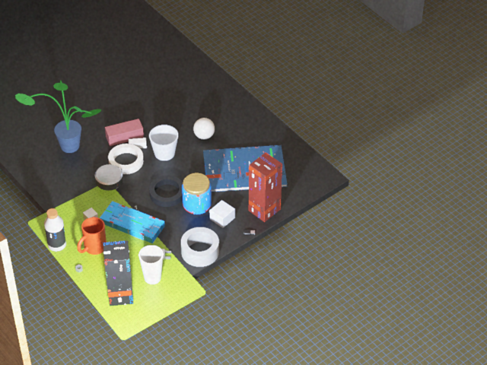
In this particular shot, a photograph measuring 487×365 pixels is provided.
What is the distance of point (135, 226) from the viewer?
404.9cm

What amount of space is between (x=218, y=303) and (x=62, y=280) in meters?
0.56

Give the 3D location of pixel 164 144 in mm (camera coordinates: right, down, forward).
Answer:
(-248, -119, 4300)

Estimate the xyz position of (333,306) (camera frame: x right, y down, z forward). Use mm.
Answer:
(315, 432, 4768)

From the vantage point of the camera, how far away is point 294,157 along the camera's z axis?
4276 mm

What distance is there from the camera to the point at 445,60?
561.5 cm

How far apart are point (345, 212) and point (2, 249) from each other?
6.570 ft

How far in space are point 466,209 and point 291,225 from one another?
0.66 m

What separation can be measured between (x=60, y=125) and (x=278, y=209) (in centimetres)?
73.8

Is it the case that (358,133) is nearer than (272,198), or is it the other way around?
(272,198)

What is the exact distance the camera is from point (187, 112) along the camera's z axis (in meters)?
4.41

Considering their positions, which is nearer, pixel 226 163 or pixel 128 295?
pixel 128 295

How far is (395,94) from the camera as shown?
5479 mm

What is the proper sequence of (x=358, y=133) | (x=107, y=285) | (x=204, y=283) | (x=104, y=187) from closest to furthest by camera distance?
(x=107, y=285)
(x=104, y=187)
(x=204, y=283)
(x=358, y=133)

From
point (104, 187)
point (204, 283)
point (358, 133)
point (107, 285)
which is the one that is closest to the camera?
point (107, 285)

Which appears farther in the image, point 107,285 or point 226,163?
point 226,163

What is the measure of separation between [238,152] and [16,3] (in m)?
1.06

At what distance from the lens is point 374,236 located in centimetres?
498.0

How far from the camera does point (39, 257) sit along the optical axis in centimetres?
490.9

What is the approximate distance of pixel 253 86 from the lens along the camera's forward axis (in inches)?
216.85

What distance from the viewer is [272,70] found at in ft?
18.28

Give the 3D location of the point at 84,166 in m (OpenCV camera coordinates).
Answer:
(-0.497, -0.051, 4.248)

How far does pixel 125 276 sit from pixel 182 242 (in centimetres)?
25.5
